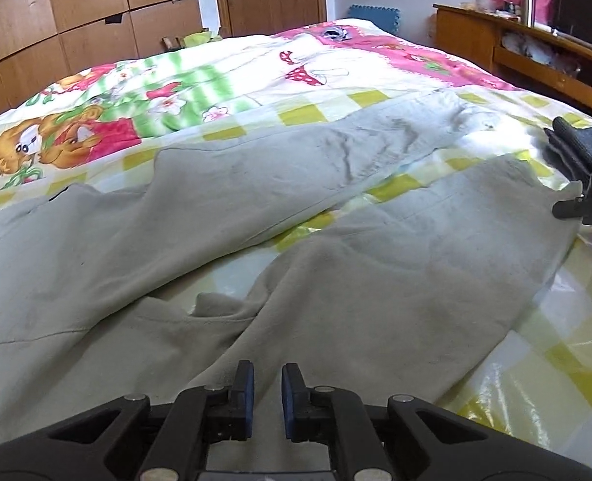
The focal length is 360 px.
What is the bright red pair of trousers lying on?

The trousers are grayish, not bright red, and they are lying on a yellow and white checked cover.

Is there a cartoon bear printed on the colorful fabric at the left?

Yes, a brown cartoon bear is printed on the fabric at the left.

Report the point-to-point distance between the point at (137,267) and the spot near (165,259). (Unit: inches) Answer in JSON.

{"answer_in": 0.9}

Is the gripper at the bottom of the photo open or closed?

Slightly open

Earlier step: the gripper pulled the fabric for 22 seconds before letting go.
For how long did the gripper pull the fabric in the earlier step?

The gripper pulled the fabric for 22 seconds.

